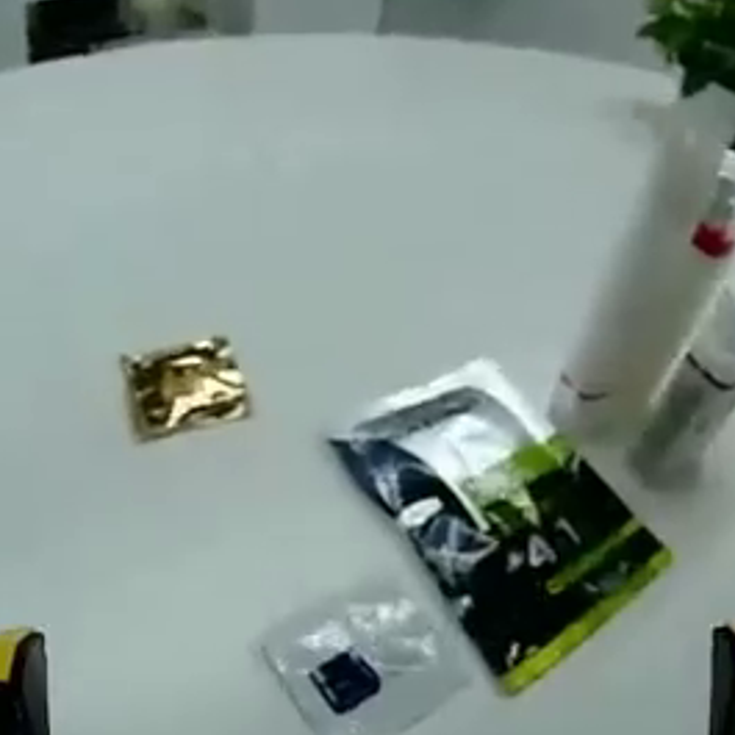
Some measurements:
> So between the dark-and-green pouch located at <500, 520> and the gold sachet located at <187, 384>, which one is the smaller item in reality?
the gold sachet
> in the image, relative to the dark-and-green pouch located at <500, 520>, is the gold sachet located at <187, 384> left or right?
left
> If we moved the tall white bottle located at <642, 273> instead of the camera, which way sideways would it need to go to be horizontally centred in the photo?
left
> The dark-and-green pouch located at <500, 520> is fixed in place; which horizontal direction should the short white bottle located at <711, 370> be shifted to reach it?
left
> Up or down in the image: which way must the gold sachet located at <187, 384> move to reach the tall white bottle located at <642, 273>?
up
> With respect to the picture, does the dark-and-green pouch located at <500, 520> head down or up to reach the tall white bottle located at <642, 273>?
up
